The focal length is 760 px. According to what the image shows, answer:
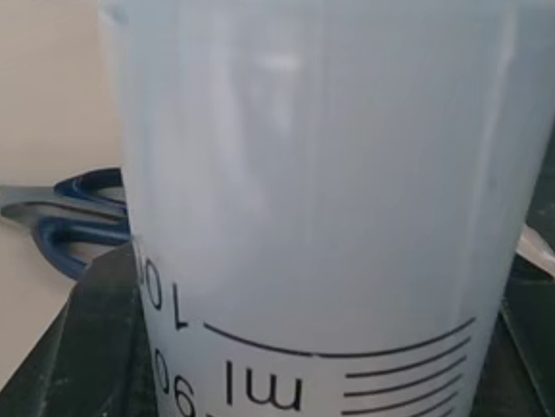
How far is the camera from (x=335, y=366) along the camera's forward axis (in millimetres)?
60

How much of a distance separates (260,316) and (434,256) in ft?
0.046

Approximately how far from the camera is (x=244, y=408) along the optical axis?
0.210ft

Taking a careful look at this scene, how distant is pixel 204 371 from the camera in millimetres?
64

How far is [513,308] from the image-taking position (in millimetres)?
73

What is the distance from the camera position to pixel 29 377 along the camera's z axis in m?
0.065

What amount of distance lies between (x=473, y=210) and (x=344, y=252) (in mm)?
10

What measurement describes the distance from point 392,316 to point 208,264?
0.015 metres

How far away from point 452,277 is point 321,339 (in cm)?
1.1

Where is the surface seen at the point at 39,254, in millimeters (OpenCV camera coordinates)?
(-101, 20, 314)

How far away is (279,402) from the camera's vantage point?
0.063 meters

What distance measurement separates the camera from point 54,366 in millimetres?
66

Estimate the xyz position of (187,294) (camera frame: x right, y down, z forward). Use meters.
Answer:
(-0.007, 0.007, 0.061)

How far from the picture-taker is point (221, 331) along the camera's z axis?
6.1 centimetres

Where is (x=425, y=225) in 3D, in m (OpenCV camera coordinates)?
(0.011, 0.001, 0.056)

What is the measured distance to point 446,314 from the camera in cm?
6.1
